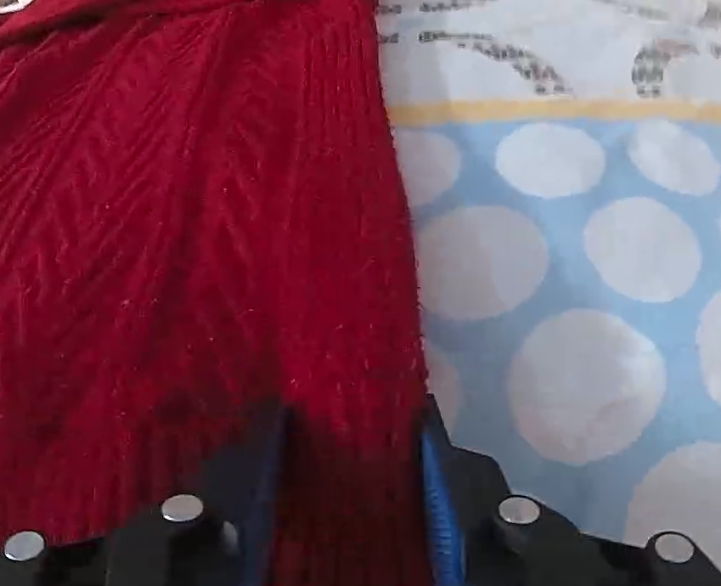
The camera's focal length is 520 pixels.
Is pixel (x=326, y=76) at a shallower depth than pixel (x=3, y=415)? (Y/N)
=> N
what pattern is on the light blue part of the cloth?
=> Big white polka dots.
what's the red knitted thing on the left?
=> Looks like a sweater.
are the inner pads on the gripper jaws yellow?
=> No, they're blue.
